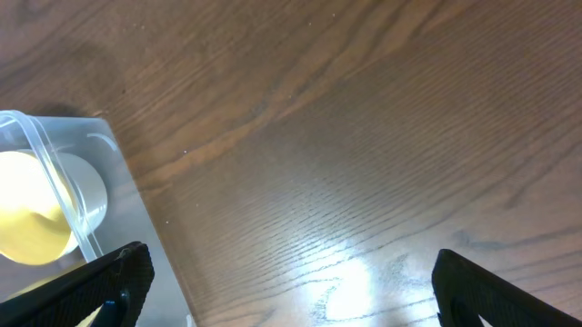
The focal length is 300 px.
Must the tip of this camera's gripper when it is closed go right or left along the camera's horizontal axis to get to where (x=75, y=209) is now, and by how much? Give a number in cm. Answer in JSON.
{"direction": "left", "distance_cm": 17.3}

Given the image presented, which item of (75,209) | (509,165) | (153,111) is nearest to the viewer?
(75,209)

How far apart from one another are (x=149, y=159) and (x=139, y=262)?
0.852 ft

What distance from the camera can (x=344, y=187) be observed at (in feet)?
0.96

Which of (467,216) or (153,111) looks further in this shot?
(153,111)

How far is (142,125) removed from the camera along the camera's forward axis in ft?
1.06

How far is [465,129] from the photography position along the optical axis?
26.4cm

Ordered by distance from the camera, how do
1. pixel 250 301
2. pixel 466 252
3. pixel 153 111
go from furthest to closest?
1. pixel 250 301
2. pixel 153 111
3. pixel 466 252

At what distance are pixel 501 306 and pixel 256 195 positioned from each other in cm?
26.2

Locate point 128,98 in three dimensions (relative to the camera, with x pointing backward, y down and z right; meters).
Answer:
(-0.319, -0.069, -0.174)

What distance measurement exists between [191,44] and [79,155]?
15.5 centimetres

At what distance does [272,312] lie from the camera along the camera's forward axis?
1.103 feet

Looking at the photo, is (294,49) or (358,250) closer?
(294,49)

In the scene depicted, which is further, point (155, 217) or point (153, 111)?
point (155, 217)

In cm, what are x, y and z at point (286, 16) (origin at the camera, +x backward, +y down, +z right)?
(-27.4, -13.6, -0.1)

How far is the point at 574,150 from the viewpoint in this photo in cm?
25.2

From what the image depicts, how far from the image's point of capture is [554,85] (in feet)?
0.81

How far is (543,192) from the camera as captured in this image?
262 millimetres

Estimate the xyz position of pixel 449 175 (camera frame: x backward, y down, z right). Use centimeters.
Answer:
(-27.4, 1.3, 15.1)

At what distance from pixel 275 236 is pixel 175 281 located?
142 mm

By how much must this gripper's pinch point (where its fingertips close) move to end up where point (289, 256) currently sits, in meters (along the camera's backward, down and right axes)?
(-0.224, 0.067, 0.002)

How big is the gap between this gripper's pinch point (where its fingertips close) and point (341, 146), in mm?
206

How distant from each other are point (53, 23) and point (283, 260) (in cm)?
35.9

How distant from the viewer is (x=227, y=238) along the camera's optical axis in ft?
1.08

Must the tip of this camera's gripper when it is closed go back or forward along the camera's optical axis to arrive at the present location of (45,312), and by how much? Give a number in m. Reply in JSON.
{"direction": "back", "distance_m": 0.033}

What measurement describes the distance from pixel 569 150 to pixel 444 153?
0.10m

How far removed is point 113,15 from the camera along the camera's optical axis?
30.4 centimetres
